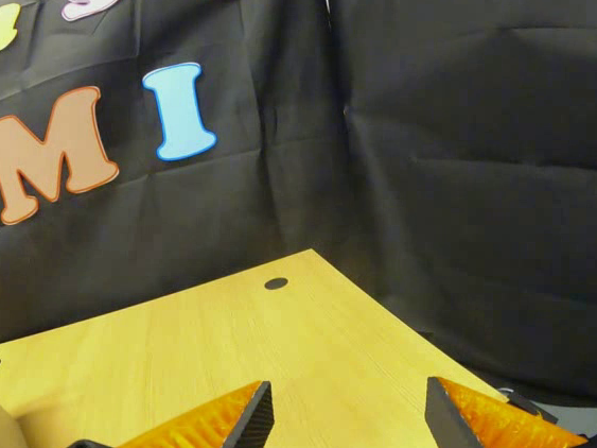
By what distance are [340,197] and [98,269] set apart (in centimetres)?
72.8

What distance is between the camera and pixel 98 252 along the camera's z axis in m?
0.772

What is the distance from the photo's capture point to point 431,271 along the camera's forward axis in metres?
0.936

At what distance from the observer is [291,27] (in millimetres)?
875

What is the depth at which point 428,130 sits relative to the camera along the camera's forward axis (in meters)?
0.790

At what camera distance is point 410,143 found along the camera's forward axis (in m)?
0.847

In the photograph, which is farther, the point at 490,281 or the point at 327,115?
the point at 327,115

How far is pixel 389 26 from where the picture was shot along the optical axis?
2.451 ft

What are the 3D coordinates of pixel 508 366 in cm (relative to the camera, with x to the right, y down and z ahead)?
(59.9, 45.0, 78.9)

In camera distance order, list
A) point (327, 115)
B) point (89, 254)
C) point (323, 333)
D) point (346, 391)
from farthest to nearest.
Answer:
point (327, 115) → point (89, 254) → point (323, 333) → point (346, 391)

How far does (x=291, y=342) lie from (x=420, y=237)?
54.1 centimetres

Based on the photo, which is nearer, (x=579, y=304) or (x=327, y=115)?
(x=579, y=304)

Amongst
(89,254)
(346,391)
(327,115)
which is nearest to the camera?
(346,391)

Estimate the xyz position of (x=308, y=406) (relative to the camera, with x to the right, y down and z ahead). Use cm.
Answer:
(0.7, 26.8, 40.0)

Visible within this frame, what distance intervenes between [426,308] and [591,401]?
623mm

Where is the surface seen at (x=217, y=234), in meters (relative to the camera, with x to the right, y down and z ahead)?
(-0.211, 0.025, 0.902)

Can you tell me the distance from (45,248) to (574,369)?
4.585ft

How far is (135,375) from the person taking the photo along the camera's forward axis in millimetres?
522

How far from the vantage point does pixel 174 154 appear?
0.820 meters

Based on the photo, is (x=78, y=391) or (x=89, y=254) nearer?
(x=78, y=391)

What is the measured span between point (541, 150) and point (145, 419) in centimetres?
90.4

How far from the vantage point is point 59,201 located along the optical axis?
0.709 m

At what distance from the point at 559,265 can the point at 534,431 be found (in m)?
0.736
